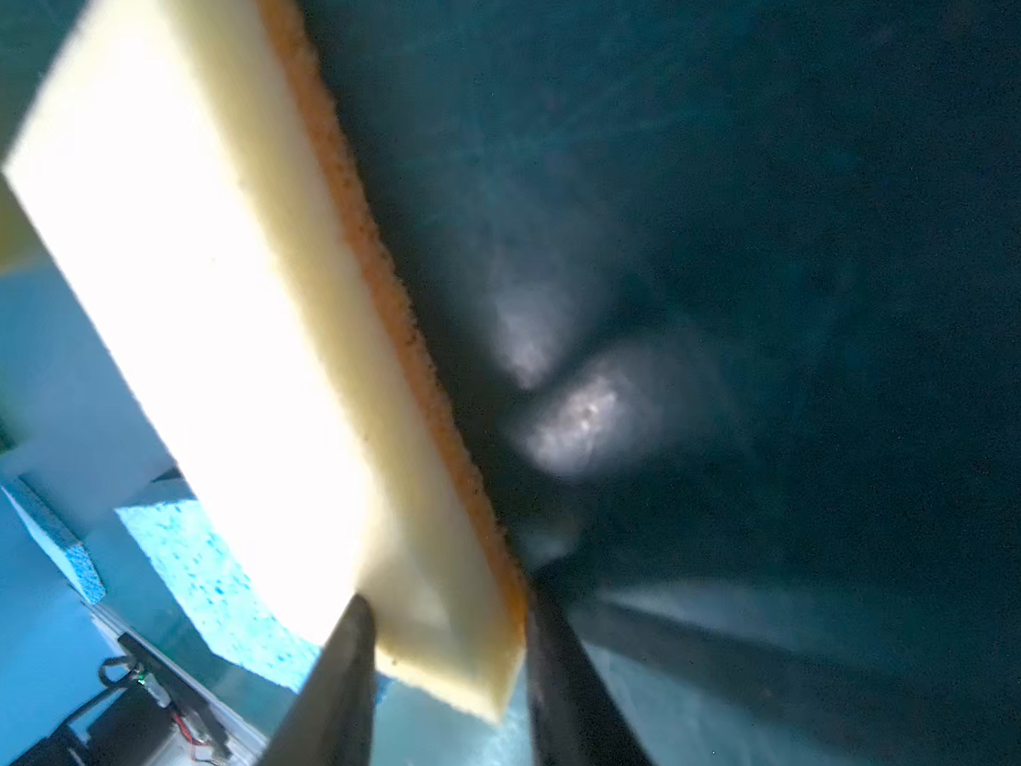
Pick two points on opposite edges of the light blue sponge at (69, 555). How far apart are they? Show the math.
Physical size ≈ 14.3 cm
Edges: (8, 481), (104, 597)
Size in the image = √((104 - 8)² + (597 - 481)²) = 151 px
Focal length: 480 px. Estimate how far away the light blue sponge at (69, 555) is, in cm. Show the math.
Distance = focal length × physical size / size in the image = 480 × 14.3 / 151 = 45.5 cm
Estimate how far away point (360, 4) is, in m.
0.063
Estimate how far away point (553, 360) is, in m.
0.069
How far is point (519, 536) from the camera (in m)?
0.090
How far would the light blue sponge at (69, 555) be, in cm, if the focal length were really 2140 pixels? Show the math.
Distance = focal length × physical size / size in the image = 2140 × 14.3 / 151 = 202.7 cm
